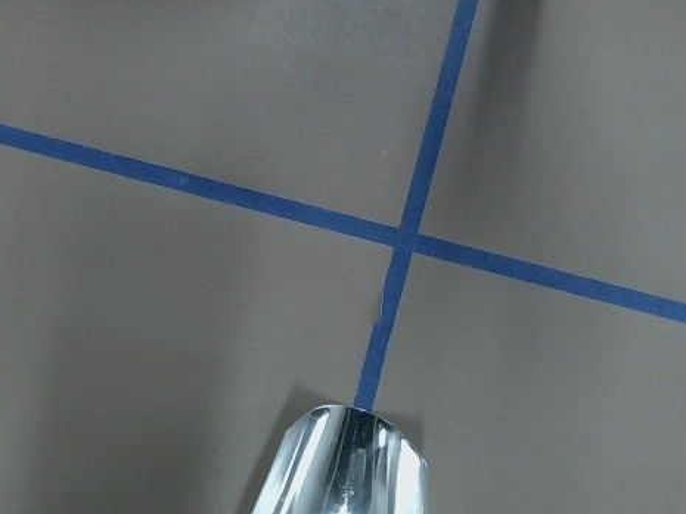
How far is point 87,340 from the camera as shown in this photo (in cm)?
33.6

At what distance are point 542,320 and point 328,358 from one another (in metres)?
0.11

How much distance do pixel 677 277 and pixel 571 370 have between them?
0.242 feet

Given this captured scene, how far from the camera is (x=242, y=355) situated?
343mm

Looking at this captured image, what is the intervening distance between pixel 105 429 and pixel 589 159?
0.28 meters

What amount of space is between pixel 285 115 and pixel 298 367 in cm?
12.9

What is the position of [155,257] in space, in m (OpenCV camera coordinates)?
(-0.095, 0.000, 0.340)

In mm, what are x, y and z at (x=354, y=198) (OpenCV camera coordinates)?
(6, -30, 350)

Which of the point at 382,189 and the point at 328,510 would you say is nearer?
the point at 328,510

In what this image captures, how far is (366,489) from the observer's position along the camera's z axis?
1.078 ft

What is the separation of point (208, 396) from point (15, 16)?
0.715ft

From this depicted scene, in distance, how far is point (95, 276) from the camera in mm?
337

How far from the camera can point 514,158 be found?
14.11 inches

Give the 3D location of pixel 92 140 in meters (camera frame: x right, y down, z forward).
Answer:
(-0.127, -0.059, 0.338)

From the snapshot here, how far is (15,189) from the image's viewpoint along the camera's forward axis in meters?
0.33

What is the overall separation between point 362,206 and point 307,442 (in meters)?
0.12

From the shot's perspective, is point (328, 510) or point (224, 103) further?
point (224, 103)

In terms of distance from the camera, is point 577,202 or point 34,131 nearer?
point 34,131

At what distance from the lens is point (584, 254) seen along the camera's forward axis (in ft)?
1.18

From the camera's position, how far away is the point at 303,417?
0.33 metres

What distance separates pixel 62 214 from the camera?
13.23 inches
